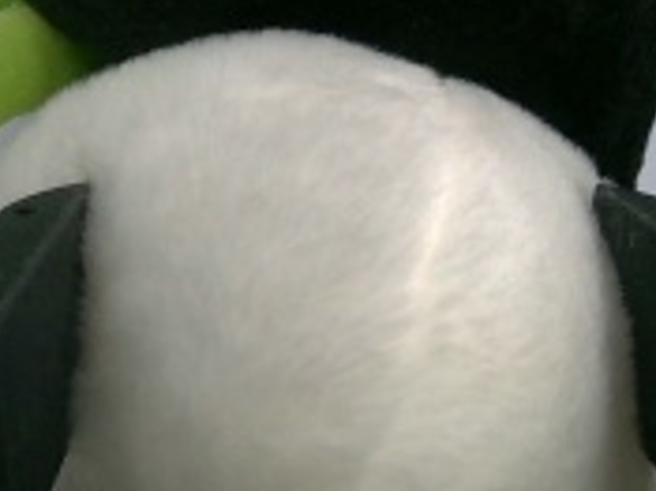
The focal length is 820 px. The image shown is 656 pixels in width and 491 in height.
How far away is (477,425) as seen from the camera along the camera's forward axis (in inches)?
3.03

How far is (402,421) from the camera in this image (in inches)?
2.98

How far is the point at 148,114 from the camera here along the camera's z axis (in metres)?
0.10

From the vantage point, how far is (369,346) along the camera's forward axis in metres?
0.08

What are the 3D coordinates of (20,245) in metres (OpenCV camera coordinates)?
(-0.030, 0.000, 0.077)

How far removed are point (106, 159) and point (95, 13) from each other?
0.03 m

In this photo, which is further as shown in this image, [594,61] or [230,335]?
[594,61]

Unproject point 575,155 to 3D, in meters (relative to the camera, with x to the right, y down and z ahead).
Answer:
(0.031, -0.011, 0.104)

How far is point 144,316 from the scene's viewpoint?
85 millimetres

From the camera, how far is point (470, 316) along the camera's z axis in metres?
0.08

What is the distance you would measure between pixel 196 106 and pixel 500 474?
50 millimetres

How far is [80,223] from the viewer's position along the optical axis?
0.294 feet

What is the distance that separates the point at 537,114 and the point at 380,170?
0.03 meters

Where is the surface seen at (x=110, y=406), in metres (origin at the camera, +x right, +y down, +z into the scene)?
(-0.023, 0.017, 0.084)

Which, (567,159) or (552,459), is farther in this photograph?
(567,159)

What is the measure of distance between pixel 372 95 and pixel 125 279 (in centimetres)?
3.4

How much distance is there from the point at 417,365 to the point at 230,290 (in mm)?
20

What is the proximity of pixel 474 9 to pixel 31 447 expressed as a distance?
0.256ft

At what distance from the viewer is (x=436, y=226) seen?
83mm

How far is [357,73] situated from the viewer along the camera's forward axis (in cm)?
9.2

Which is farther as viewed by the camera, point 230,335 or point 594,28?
point 594,28
